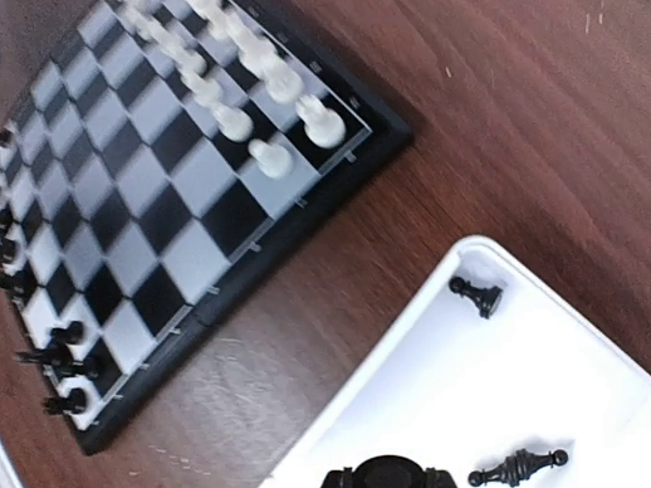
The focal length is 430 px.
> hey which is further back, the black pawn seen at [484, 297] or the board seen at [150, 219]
board
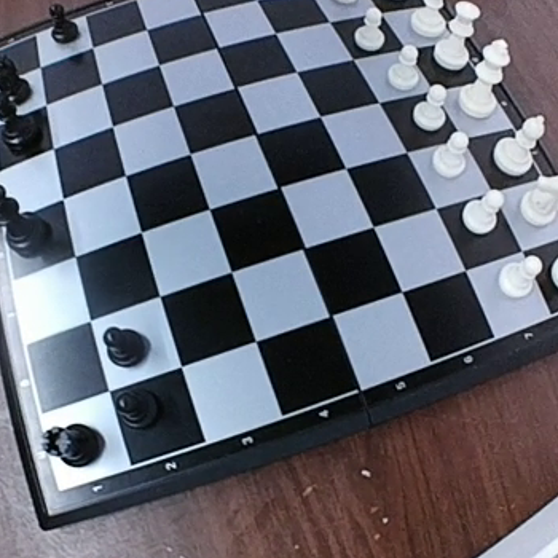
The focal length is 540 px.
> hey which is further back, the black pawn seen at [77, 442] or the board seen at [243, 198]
board
